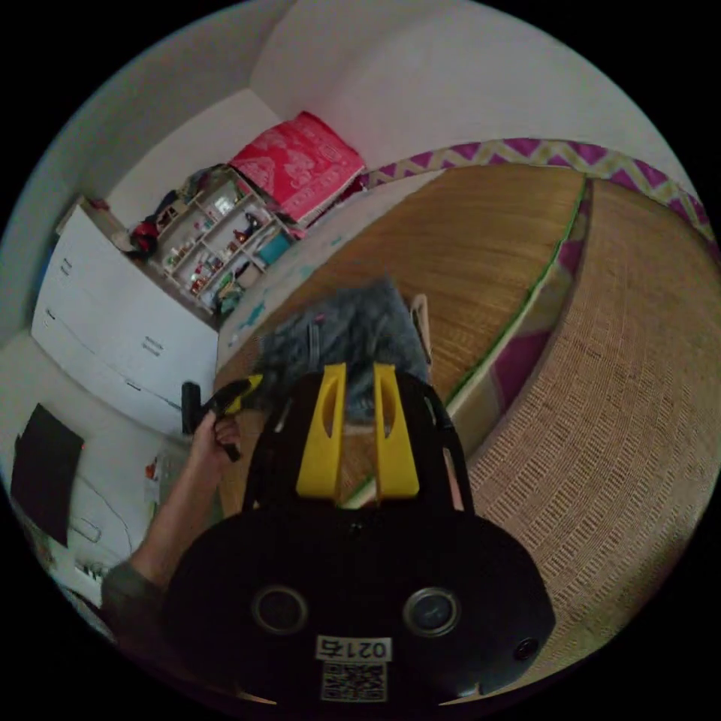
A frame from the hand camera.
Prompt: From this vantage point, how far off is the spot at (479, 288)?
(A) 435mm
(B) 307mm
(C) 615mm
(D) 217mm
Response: A

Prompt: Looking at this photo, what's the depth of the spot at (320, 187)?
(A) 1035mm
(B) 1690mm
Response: B

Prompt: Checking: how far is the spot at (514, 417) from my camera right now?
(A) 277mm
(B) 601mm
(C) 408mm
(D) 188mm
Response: A

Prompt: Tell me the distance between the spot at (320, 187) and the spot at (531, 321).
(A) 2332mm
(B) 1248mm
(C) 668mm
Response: A

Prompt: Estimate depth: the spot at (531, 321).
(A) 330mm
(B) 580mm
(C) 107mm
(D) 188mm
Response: A

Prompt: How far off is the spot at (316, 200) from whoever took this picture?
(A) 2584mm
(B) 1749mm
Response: B

